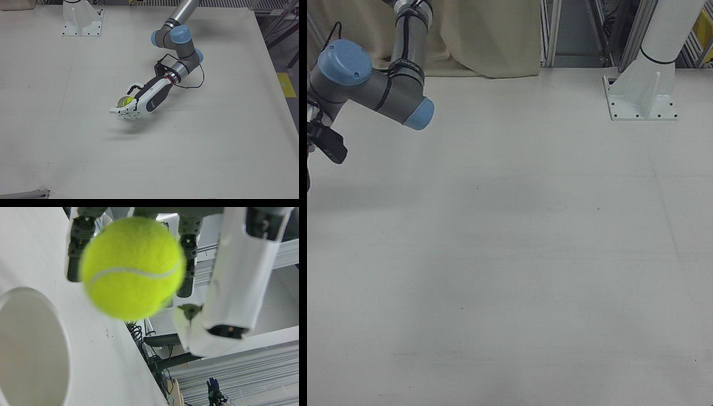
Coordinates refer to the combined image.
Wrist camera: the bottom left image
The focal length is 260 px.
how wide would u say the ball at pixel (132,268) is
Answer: Around 53 mm, I'd say.
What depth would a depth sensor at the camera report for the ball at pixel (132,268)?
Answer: It's 118 mm away.
